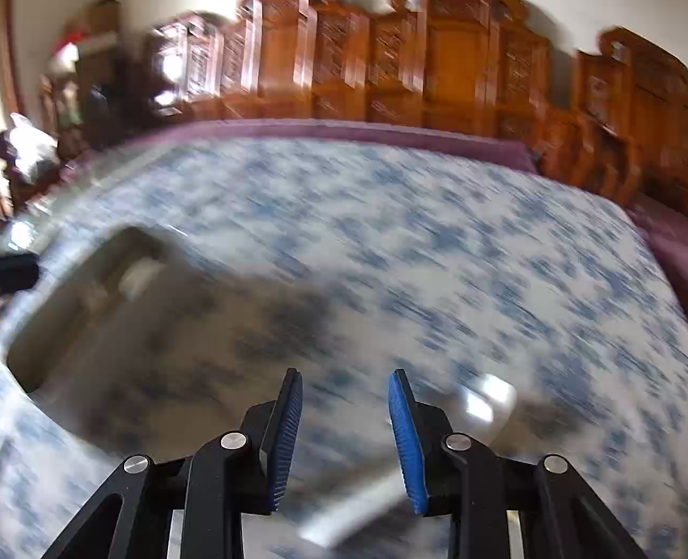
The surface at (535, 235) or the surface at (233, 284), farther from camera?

the surface at (535, 235)

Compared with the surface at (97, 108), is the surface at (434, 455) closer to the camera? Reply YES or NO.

YES

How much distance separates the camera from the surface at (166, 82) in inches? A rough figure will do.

53 inches

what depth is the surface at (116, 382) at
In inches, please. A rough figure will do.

8 inches

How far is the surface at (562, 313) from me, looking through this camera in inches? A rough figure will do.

10 inches

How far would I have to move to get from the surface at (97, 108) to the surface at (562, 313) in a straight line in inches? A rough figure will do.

80 inches

